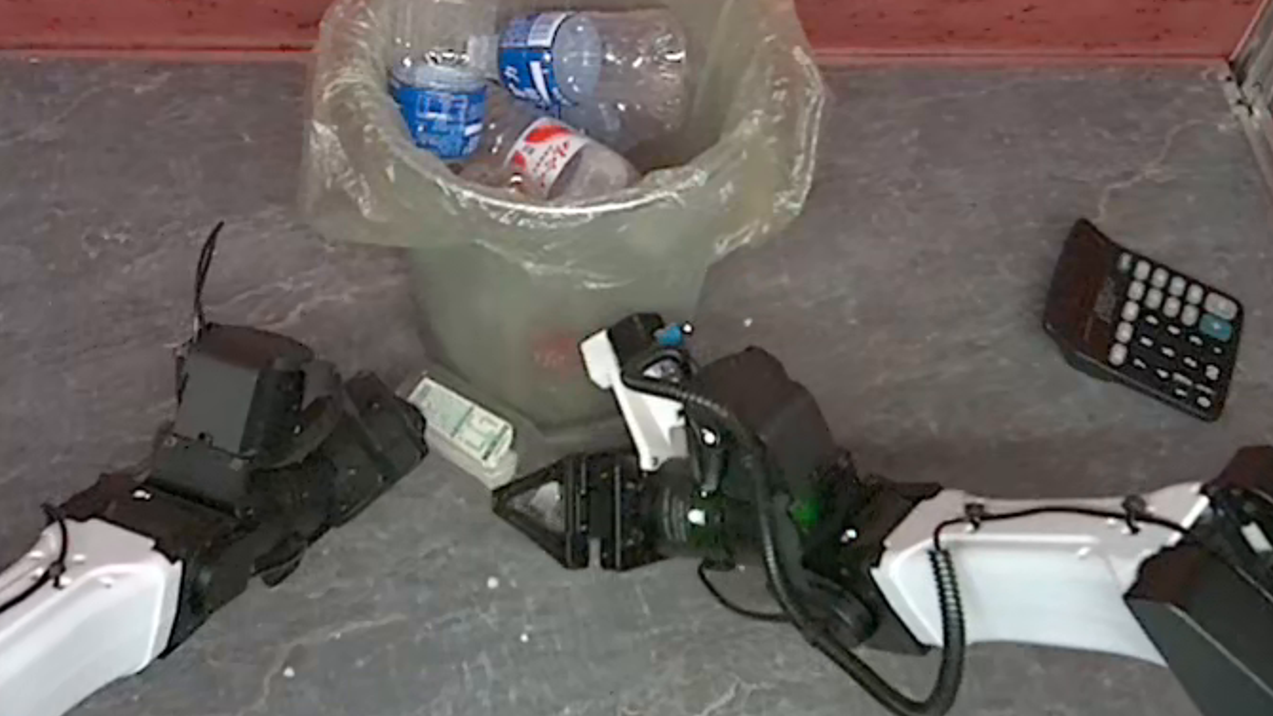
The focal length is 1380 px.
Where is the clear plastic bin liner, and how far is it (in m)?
(736, 149), 0.801 m
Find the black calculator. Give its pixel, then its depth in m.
(1182, 335), 1.039 m
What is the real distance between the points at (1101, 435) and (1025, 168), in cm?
25.6
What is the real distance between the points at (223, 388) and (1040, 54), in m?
0.872
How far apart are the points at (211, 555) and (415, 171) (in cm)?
24.6
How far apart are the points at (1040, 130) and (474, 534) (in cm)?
61.1
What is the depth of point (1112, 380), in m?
1.026
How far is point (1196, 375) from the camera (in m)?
1.019
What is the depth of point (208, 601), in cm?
65.3
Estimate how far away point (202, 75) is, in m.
1.235
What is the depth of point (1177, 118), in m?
1.203
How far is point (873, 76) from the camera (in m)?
1.229
